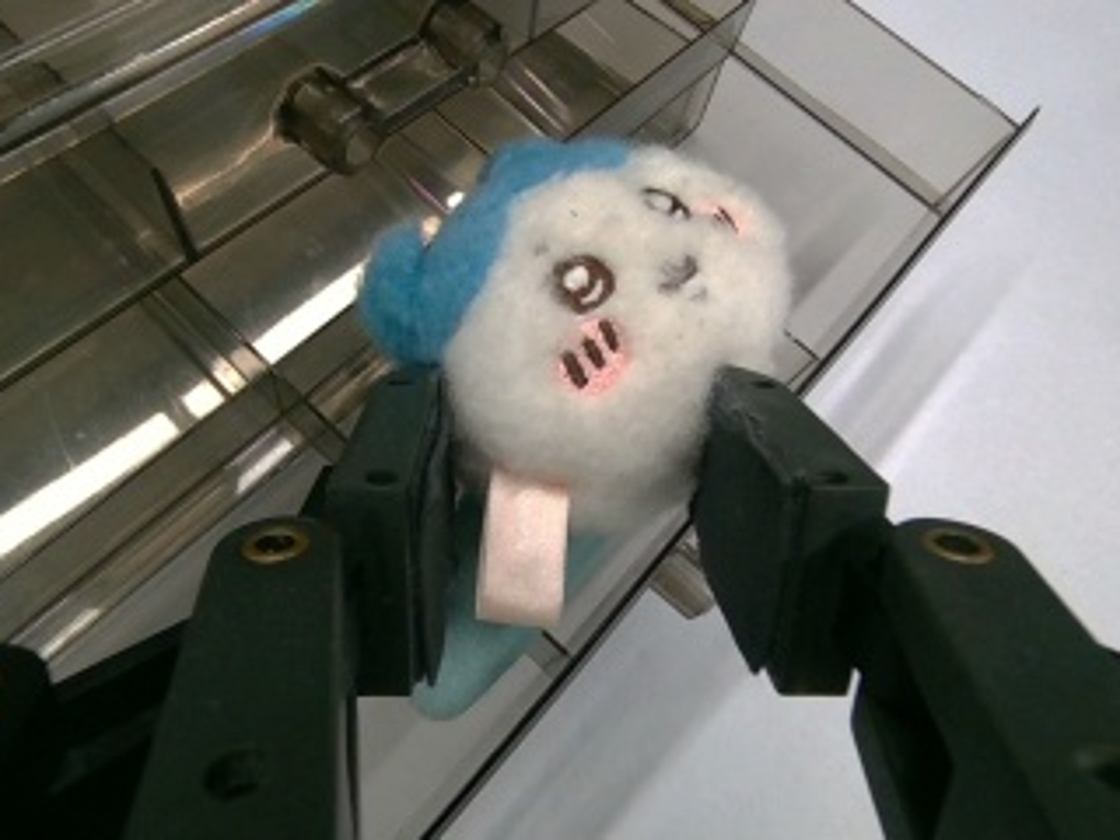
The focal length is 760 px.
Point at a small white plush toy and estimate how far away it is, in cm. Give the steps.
Position in the image: (593, 285)
Edge pixels: (445, 223), (691, 483)
Size in pixels = sqrt((691 - 445)^2 + (483 - 223)^2) = 358 px
Real size ≈ 4.2 cm
Depth = focal length * real size / size in pixels = 760 * 4.2 / 358 = 8.9 cm
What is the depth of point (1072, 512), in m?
0.186
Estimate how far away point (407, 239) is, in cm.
9.3
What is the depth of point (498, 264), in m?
0.085
